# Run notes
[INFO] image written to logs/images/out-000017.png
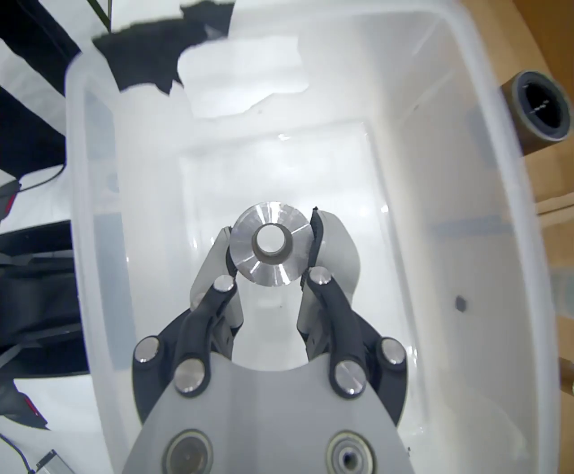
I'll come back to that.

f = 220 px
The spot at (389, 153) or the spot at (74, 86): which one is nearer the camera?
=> the spot at (74, 86)
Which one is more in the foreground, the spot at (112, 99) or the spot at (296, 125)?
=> the spot at (112, 99)
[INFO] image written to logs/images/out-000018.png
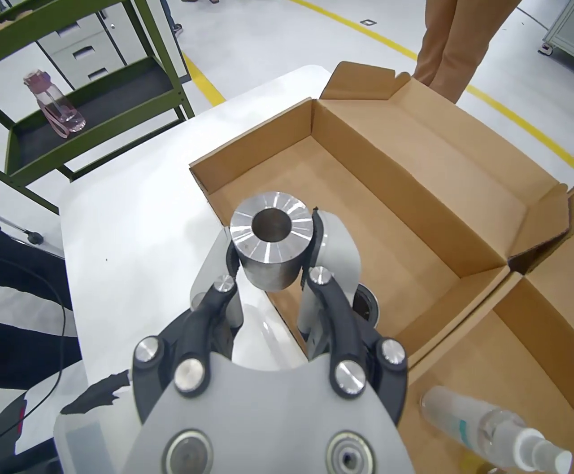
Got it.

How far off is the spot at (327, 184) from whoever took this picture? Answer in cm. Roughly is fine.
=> 32 cm
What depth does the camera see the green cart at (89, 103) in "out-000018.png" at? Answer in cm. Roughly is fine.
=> 81 cm
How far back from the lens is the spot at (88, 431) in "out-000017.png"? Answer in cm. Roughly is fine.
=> 37 cm
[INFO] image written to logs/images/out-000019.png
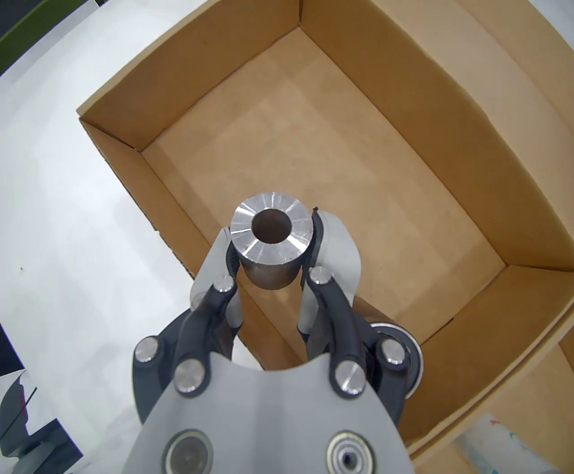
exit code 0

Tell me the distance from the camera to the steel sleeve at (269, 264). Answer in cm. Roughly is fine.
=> 10 cm
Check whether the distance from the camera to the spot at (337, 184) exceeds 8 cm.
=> yes
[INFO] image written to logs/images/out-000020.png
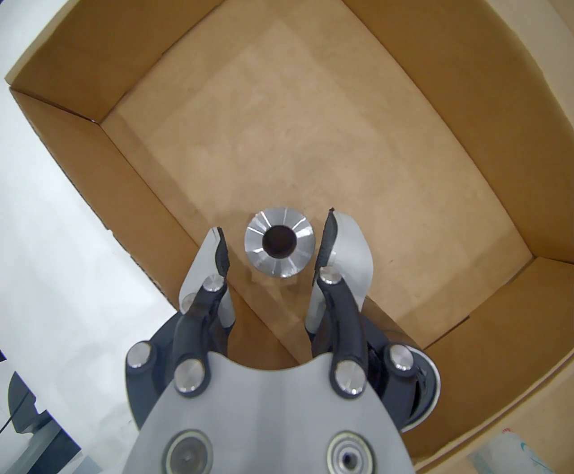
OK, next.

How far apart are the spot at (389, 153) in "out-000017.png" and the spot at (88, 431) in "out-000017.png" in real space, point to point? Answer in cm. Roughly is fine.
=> 69 cm
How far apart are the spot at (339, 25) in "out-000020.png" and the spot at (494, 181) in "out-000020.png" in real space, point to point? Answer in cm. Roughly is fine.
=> 16 cm
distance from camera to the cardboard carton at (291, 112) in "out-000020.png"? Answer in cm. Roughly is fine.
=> 15 cm
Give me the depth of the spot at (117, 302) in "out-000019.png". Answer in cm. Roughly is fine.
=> 20 cm
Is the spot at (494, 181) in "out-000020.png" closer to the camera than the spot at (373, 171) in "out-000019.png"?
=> yes
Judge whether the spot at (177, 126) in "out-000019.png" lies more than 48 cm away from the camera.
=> no
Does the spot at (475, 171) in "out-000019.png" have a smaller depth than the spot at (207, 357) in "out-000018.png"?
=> no
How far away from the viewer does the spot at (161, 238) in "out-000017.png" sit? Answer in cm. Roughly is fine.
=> 18 cm
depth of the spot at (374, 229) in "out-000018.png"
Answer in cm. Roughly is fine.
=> 29 cm
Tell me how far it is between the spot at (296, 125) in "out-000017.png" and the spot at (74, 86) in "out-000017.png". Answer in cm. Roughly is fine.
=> 15 cm
